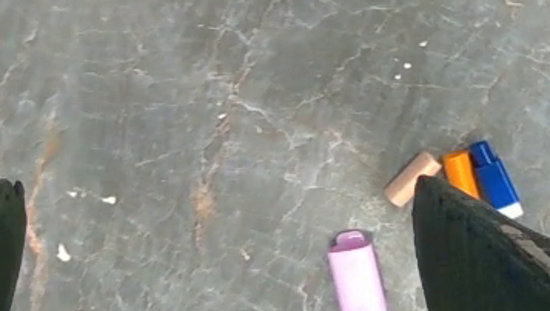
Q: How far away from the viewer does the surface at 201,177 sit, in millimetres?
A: 376 millimetres
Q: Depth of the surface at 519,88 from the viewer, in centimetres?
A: 33.7 centimetres
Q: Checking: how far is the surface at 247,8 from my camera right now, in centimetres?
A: 35.5 centimetres
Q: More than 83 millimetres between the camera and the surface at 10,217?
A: yes
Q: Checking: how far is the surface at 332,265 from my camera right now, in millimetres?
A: 355 millimetres
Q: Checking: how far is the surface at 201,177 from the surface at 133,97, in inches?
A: 2.4 inches
